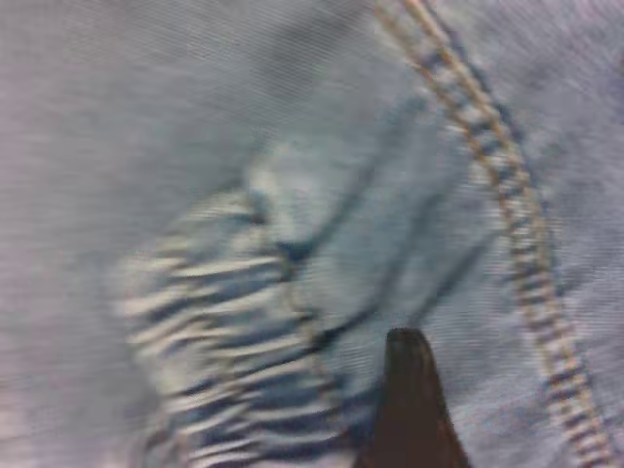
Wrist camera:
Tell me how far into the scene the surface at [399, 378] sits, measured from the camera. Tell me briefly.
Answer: Measured from the camera, the surface at [399, 378] is 10.5 cm away.
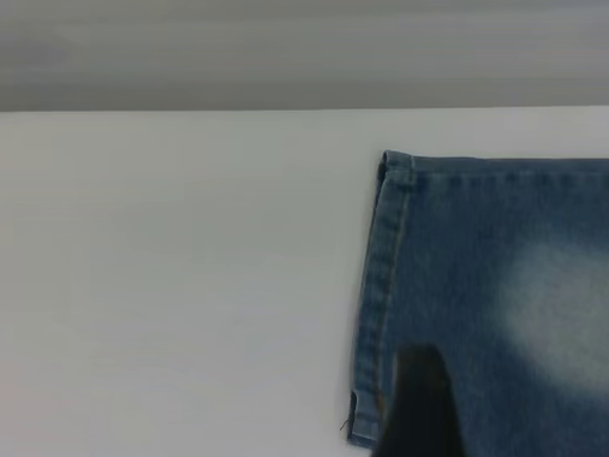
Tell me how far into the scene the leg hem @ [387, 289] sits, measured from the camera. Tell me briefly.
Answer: Measured from the camera, the leg hem @ [387, 289] is 45.2 cm away.
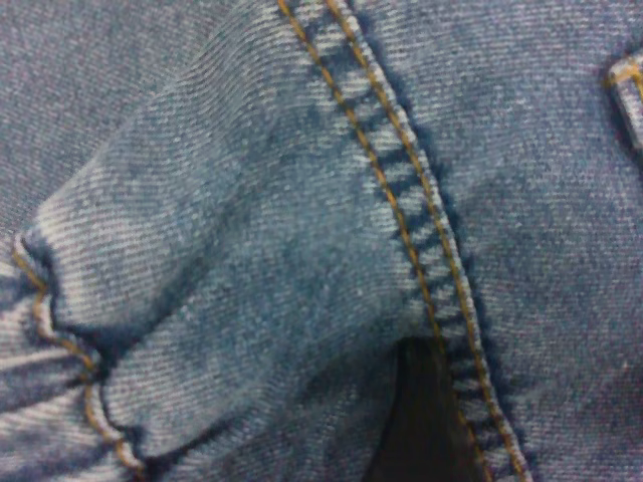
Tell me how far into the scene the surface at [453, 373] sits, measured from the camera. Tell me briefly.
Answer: Measured from the camera, the surface at [453, 373] is 11.7 cm away.
